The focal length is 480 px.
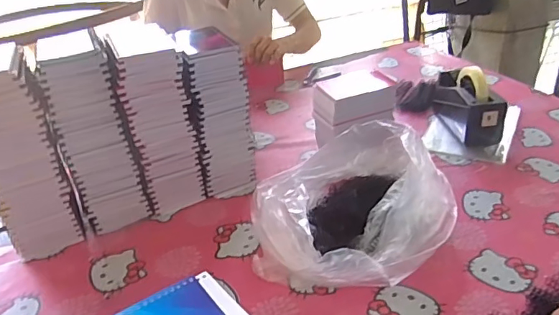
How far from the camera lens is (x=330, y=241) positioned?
2.297 ft

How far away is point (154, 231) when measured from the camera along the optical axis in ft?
2.60

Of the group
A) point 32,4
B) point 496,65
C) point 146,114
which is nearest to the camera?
point 146,114

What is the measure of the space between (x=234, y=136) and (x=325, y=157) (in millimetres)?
168

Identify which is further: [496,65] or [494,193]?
[496,65]

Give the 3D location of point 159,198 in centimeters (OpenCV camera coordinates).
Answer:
(-19.9, 6.8, 81.5)

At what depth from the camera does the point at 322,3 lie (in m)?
2.04

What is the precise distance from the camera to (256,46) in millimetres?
1211

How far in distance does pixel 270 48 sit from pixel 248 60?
6.3cm

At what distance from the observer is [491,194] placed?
0.81 metres

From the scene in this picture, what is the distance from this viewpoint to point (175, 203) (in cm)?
83.0

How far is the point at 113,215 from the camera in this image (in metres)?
0.79

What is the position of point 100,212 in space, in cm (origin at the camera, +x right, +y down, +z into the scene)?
(-28.3, 8.7, 78.4)

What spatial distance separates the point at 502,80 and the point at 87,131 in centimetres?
102.1

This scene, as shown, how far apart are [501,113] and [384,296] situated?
48.3 centimetres

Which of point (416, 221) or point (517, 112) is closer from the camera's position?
point (416, 221)

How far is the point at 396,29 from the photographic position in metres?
2.23

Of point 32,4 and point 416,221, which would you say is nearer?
point 416,221

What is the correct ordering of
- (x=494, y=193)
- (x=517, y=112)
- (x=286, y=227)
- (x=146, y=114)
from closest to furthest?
(x=286, y=227), (x=146, y=114), (x=494, y=193), (x=517, y=112)

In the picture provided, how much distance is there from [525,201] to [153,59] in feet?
2.09

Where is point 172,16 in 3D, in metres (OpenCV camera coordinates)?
(-0.306, -0.401, 1.380)

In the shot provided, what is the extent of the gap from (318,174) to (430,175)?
0.17 m

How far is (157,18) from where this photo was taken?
137.9cm
